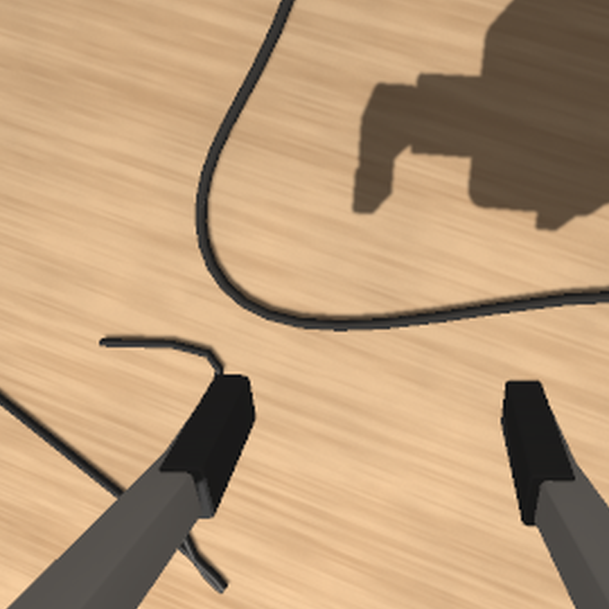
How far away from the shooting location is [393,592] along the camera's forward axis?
0.246m

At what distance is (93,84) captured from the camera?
25.3 cm

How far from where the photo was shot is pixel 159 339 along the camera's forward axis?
267 millimetres

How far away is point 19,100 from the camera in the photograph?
269 millimetres

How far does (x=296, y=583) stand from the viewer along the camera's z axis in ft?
0.869

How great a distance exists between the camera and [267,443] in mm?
256

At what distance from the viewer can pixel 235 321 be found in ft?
0.819
